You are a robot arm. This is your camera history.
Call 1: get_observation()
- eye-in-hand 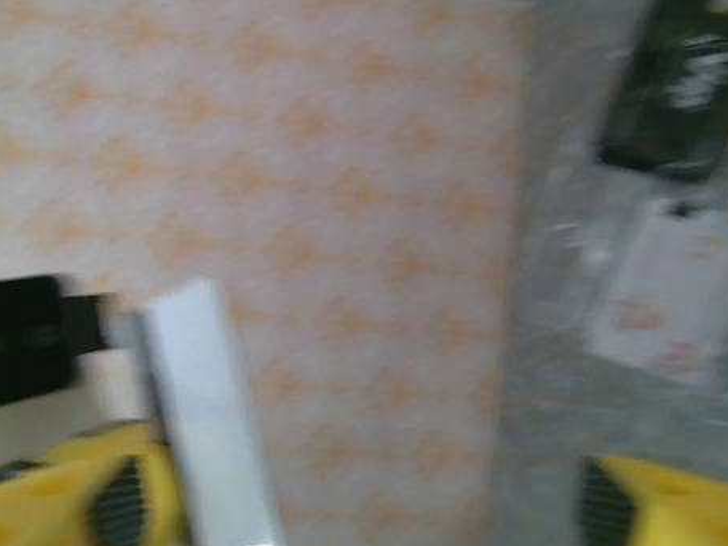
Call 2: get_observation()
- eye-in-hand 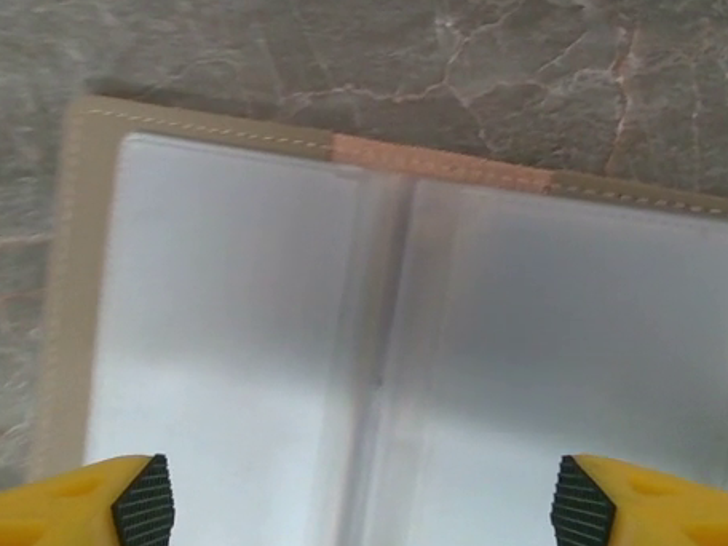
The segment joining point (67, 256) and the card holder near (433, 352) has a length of 0.087m.
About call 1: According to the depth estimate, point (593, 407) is 0.463m from the camera.
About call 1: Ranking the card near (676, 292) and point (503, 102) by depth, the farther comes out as point (503, 102).
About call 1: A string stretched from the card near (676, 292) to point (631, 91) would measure 0.101m.
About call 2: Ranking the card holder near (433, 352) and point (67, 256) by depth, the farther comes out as point (67, 256).
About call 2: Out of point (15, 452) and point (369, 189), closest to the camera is point (369, 189).
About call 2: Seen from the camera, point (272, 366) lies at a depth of 0.129m.
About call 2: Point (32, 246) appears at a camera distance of 0.145m.
